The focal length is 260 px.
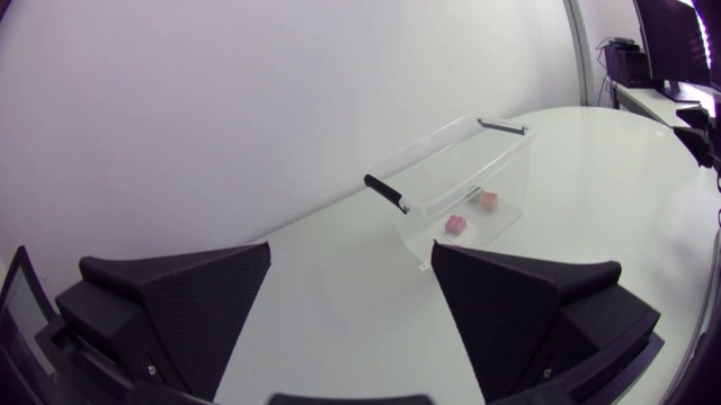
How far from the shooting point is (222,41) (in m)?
0.513

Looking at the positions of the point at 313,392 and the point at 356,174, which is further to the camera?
the point at 356,174

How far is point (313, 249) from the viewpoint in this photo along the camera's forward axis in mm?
595

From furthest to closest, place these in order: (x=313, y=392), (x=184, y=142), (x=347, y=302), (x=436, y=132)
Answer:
(x=184, y=142) → (x=436, y=132) → (x=347, y=302) → (x=313, y=392)

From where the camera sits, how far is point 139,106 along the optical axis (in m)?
0.497

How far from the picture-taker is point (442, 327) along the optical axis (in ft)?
1.017

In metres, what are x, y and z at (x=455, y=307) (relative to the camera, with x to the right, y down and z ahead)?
(0.040, 0.047, 0.082)

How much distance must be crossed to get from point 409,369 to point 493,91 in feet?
2.898

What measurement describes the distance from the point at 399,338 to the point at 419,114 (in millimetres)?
612

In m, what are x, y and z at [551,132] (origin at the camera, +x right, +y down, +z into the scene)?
(0.642, -0.164, 0.617)

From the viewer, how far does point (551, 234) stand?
34.7 centimetres

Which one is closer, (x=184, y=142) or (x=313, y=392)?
(x=313, y=392)

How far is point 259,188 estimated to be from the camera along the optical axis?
0.681 meters

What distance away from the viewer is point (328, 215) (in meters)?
0.707

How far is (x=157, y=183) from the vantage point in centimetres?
58.6

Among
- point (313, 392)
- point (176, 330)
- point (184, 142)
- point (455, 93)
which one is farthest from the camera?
point (455, 93)

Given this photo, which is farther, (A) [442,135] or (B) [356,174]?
(B) [356,174]

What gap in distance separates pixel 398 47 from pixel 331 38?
190 millimetres

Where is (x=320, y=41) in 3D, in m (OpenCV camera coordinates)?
(-0.076, -0.367, 0.582)

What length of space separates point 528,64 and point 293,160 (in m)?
0.986

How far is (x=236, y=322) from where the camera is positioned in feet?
0.235

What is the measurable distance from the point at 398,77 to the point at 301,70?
0.270m

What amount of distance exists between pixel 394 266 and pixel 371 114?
0.420 meters
